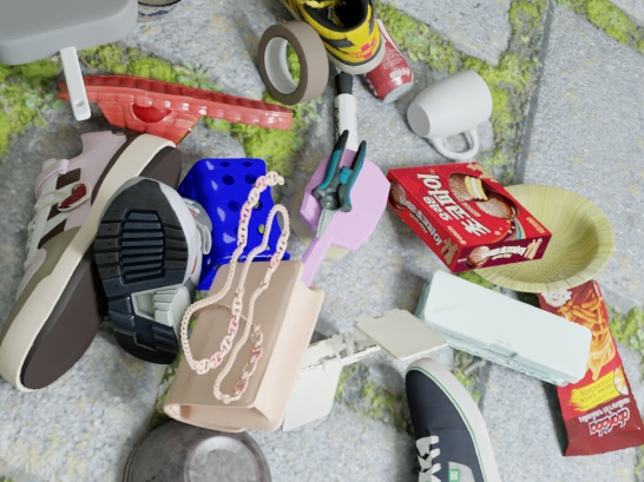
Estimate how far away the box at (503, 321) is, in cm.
121.2
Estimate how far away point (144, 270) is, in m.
0.955
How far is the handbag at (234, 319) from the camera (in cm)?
95.7
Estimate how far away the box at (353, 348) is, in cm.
105.1
